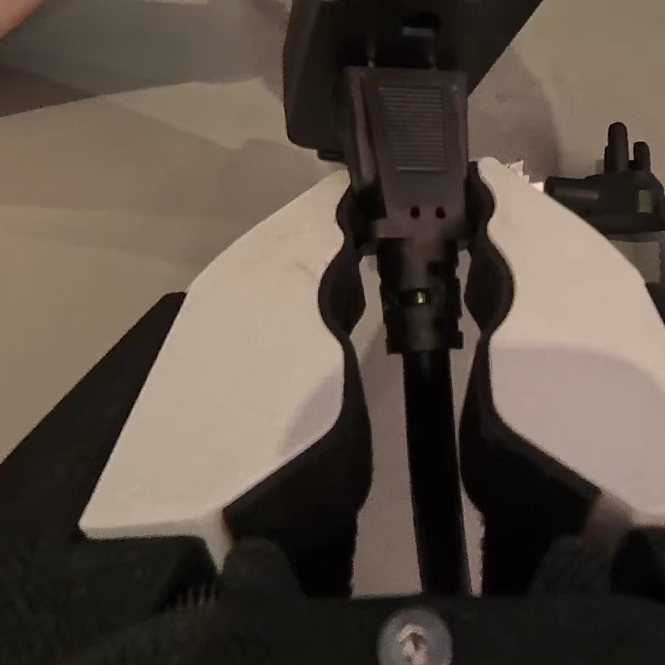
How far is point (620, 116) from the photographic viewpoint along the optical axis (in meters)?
0.285

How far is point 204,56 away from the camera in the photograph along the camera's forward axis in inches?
12.87

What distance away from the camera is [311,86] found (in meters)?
0.127

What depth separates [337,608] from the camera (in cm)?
5.9

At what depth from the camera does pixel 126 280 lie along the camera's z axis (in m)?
0.280

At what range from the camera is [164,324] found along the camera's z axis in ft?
0.309

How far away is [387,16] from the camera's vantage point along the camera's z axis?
0.102 metres

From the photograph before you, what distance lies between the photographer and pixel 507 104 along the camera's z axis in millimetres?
294

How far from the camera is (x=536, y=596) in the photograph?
0.060 meters
